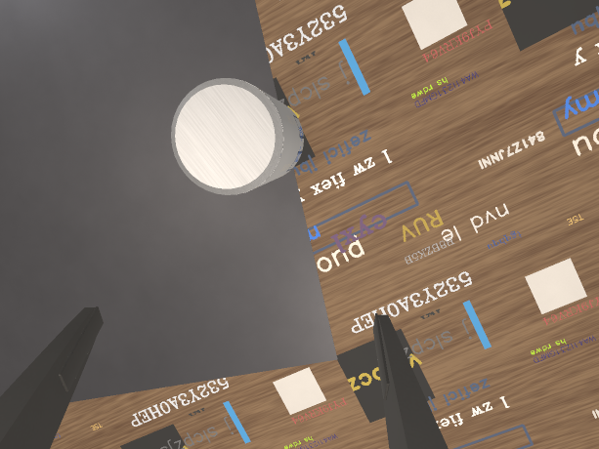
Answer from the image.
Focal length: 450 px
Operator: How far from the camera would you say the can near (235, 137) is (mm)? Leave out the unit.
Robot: 254
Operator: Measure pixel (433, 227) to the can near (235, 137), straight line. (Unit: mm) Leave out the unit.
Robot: 195
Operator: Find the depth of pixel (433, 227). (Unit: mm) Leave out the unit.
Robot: 372
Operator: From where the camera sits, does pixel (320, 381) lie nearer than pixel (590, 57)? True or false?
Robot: False
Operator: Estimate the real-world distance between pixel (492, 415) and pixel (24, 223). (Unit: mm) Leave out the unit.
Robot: 453
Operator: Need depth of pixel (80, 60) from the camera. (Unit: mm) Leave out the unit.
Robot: 379
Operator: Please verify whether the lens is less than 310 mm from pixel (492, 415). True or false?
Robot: False
